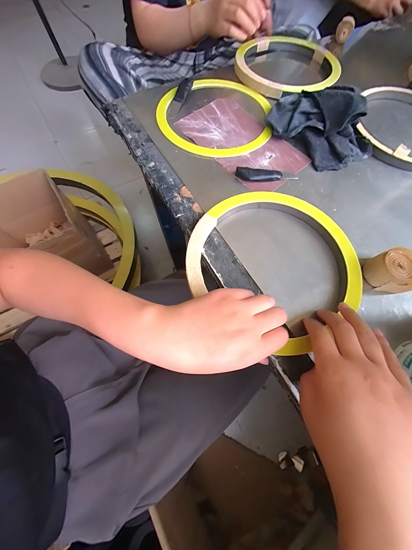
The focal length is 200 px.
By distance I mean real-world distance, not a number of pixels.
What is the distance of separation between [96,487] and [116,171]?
136.1cm

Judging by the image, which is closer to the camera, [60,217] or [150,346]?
[150,346]

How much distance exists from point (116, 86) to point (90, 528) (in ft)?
2.783

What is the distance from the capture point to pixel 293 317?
0.826 ft

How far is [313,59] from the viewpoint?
47.6cm

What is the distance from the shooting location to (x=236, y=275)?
0.271 m

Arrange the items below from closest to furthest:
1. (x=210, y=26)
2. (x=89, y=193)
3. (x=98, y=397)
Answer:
(x=98, y=397)
(x=210, y=26)
(x=89, y=193)

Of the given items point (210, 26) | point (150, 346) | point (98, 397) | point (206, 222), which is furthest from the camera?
point (210, 26)

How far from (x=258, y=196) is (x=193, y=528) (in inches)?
34.08

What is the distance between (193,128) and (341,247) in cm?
32.3

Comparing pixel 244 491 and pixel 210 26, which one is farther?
pixel 244 491

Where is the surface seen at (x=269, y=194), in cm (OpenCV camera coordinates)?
(9.5, -12.0, 29.7)

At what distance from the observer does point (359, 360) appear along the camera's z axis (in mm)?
170

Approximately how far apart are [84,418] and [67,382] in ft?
0.195

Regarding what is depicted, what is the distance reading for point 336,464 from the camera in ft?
0.457

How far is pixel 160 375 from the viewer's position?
40.6 cm

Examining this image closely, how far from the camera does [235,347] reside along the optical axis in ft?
0.576

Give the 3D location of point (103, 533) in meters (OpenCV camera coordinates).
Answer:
(-0.154, 0.387, 0.299)

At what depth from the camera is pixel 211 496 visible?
75.4 cm

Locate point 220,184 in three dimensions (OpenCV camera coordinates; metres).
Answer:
(0.024, -0.148, 0.327)

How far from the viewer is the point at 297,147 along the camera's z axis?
0.362m

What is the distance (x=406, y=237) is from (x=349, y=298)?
0.543 ft

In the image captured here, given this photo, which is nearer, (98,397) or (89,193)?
(98,397)
